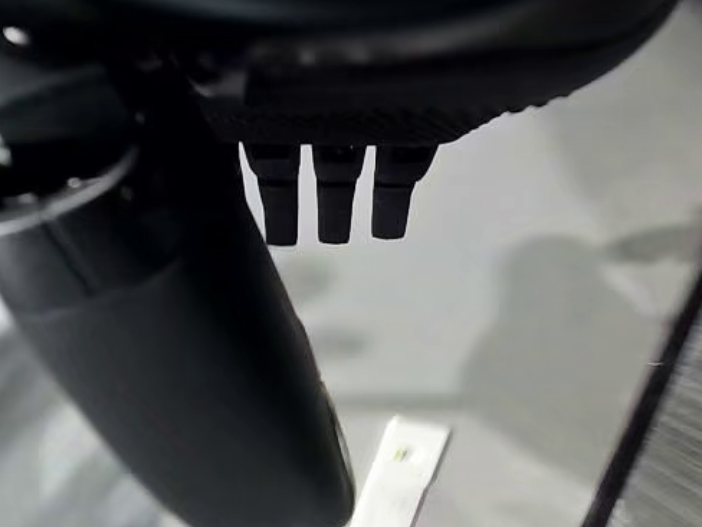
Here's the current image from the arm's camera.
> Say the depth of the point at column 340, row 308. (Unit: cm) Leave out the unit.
43.7
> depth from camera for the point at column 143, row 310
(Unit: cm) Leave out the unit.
6.4
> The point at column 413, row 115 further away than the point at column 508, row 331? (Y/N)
N
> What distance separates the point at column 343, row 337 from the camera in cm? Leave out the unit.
44.1
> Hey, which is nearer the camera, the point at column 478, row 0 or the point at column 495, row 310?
point at column 478, row 0
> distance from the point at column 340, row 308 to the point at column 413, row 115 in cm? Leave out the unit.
37.2
